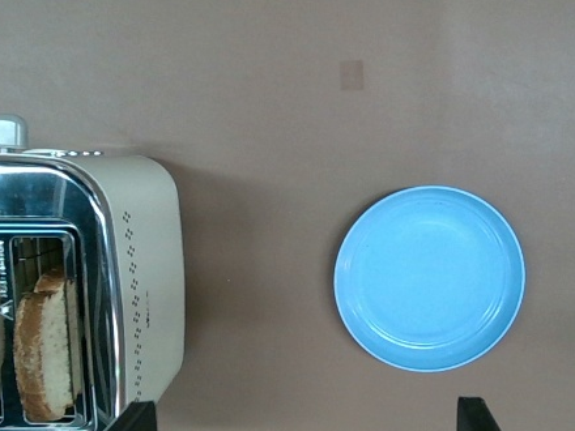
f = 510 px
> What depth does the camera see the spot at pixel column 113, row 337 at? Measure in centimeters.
approximately 38.2cm
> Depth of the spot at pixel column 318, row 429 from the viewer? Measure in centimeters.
approximately 57.0cm
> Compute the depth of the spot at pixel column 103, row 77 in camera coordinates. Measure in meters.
approximately 0.536m
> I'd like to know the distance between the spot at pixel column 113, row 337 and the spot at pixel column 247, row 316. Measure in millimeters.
approximately 196mm
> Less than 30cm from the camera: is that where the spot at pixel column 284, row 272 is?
no
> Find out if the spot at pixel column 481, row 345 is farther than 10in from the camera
yes
